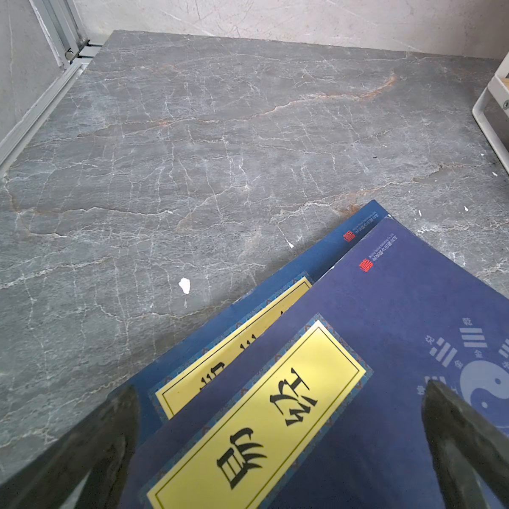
Q: What is the Euclidean distance from the gripper fingertips to the yellow label near (237, 462) (cm)? A rough figure will do. Reply in plain English.
A: roughly 4 cm
Q: In 3D, how far are the fingertips from the navy book near (300, 430) (cm)? A rough figure will do. Reply in plain English.
A: 3 cm, roughly.
